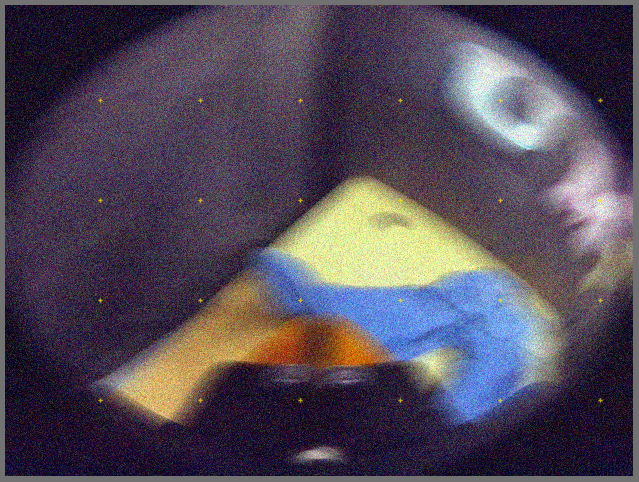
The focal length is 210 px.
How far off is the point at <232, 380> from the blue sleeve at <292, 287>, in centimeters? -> 11.6 cm
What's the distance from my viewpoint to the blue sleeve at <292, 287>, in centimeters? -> 17.4 cm
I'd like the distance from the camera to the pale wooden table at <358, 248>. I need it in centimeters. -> 35.7 cm
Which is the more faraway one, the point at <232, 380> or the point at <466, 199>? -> The point at <466, 199>
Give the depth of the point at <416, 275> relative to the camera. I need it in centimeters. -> 34.9 cm
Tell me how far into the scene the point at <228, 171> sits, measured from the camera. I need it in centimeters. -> 53.3 cm
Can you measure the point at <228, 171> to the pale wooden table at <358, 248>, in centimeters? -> 44.6 cm
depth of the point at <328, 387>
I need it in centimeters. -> 6.0 cm
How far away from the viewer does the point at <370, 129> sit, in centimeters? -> 44.2 cm
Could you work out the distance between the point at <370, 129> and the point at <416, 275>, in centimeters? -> 39.9 cm
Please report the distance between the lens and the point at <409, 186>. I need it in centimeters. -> 50.3 cm
